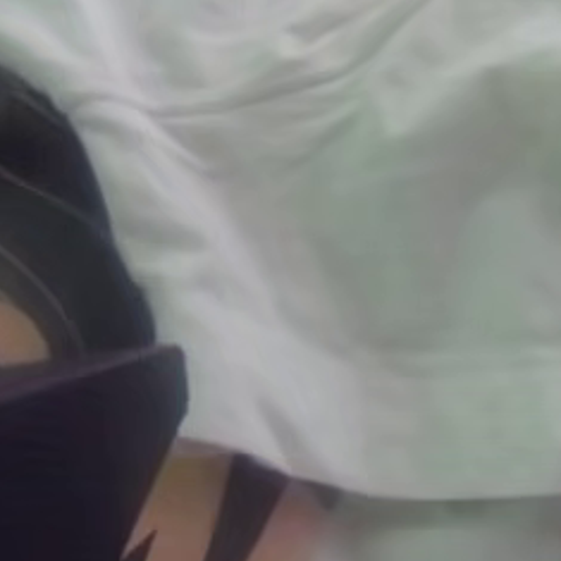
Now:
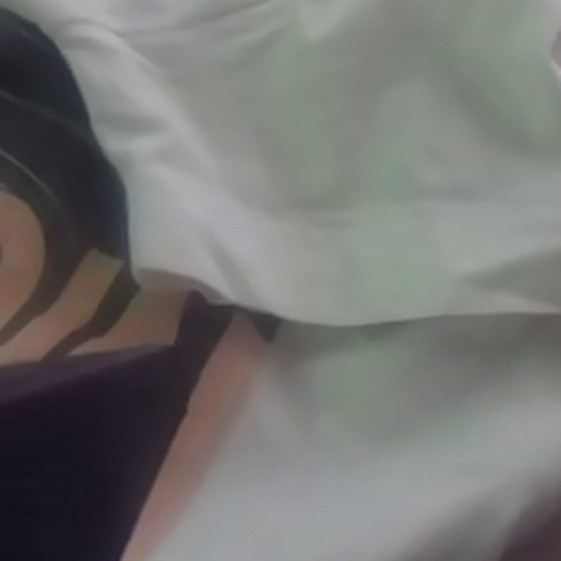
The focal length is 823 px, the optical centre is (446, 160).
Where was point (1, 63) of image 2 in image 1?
[6, 138]
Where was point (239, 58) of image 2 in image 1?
[298, 152]
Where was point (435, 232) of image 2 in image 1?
[540, 388]
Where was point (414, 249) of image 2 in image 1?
[513, 409]
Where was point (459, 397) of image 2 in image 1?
out of view
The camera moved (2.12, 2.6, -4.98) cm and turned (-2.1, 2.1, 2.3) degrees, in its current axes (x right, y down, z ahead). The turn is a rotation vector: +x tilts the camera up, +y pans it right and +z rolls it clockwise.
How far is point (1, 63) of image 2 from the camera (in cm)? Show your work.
In image 1: (6, 138)
Lens distortion: too large to triangulate
Estimated depth ~ 26.1 cm
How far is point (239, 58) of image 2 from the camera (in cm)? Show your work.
In image 1: (298, 152)
Lens distortion: too large to triangulate
Estimated depth ~ 27.1 cm
